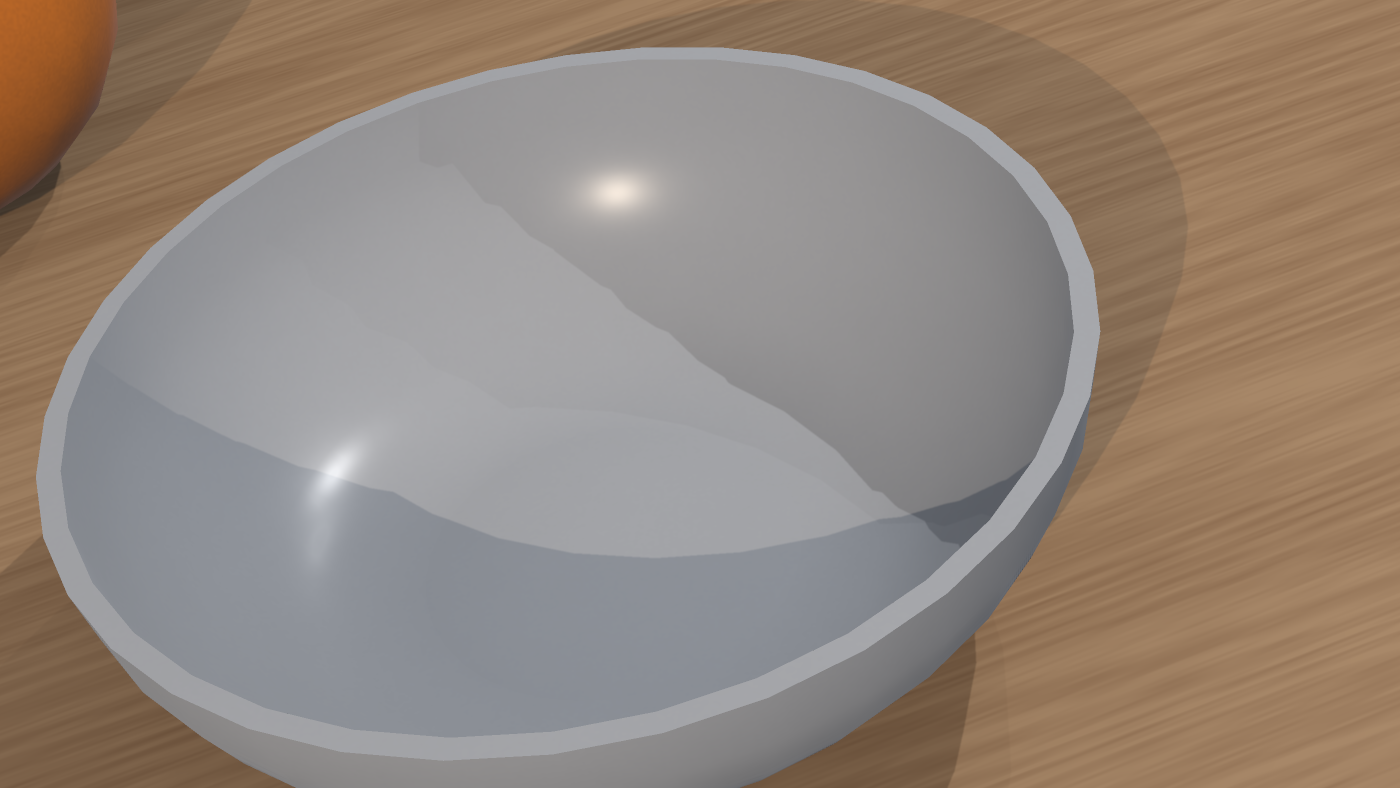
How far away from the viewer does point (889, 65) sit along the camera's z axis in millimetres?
390

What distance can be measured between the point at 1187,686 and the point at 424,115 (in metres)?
0.132

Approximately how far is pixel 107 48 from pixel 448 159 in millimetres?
82

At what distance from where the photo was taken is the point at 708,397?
32.7 centimetres

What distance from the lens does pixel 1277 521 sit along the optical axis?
29.9 centimetres

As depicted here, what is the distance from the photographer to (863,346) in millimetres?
320

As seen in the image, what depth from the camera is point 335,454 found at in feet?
1.057

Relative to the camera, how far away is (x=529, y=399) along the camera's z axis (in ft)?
1.091

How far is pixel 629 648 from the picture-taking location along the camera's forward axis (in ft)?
0.964

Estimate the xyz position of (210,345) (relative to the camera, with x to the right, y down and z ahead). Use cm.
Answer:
(-6.6, -0.7, 31.6)

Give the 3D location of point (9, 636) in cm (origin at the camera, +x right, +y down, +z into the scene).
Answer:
(-9.4, 3.3, 31.8)

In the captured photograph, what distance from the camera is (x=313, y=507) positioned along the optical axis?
0.316m

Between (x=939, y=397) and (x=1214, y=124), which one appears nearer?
(x=939, y=397)

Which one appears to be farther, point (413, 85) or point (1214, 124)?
point (413, 85)

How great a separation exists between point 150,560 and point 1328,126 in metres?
0.189

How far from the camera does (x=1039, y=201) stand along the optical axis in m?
0.290

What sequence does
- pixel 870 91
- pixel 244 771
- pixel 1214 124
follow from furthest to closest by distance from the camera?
pixel 1214 124 > pixel 870 91 > pixel 244 771

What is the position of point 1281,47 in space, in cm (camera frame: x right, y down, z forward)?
(9.4, -5.6, 37.7)

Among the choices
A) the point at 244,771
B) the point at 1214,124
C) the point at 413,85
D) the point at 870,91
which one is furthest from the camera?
the point at 413,85

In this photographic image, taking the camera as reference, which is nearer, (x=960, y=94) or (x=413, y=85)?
(x=960, y=94)

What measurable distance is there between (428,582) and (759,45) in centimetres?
13.3

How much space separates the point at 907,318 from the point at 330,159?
0.083 metres

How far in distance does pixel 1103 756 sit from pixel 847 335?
7.4cm
